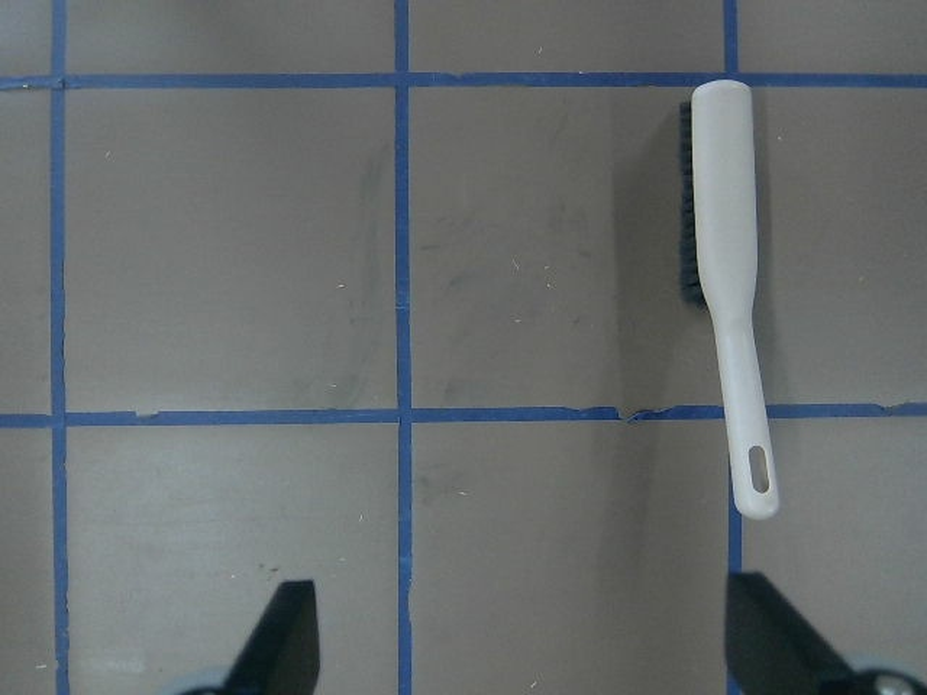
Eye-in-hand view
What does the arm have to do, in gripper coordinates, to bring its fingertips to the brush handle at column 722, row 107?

Right 147 mm; up 182 mm; forward 285 mm.

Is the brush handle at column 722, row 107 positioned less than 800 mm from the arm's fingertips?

Yes.

